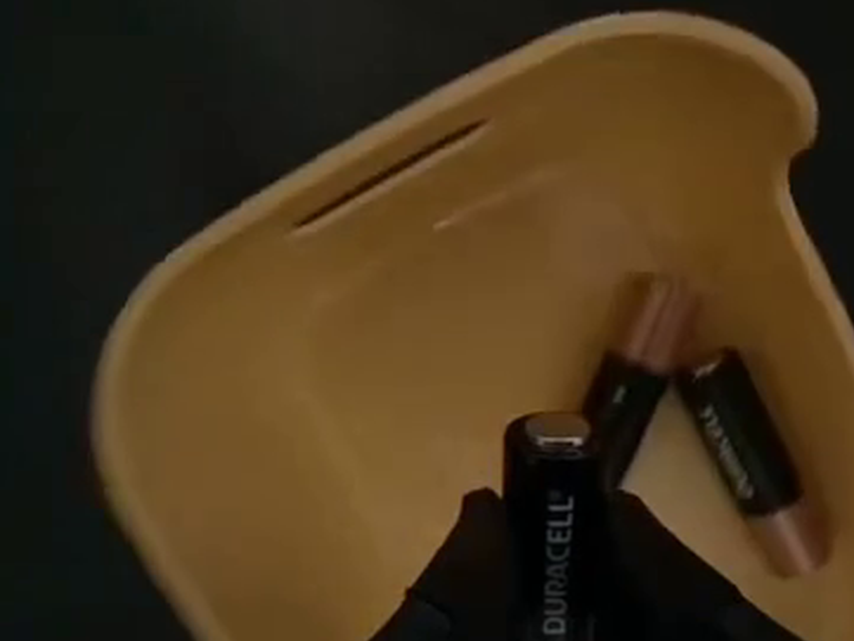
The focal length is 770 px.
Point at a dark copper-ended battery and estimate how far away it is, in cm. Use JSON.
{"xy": [722, 400], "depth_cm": 15.5}
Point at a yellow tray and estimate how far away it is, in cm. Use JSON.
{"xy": [370, 315], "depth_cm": 16.0}
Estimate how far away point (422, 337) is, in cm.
16.1
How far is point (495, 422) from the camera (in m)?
0.164
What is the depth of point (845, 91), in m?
0.149
